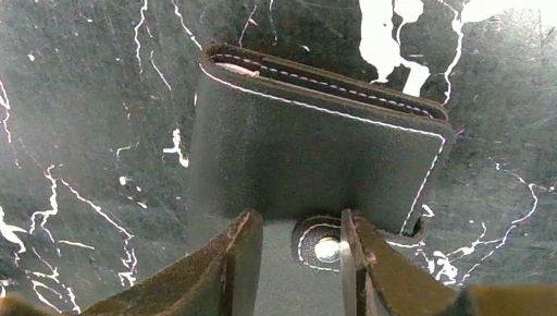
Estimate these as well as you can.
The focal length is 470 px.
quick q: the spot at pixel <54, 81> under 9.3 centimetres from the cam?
nope

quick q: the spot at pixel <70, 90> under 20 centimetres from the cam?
yep

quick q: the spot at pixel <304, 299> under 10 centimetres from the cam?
nope

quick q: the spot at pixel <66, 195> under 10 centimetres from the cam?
nope

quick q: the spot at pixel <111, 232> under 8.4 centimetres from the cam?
nope

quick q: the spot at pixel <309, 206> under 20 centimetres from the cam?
yep

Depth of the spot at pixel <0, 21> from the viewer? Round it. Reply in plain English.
Estimated at 16 centimetres.

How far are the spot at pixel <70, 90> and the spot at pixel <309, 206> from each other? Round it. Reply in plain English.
9 centimetres

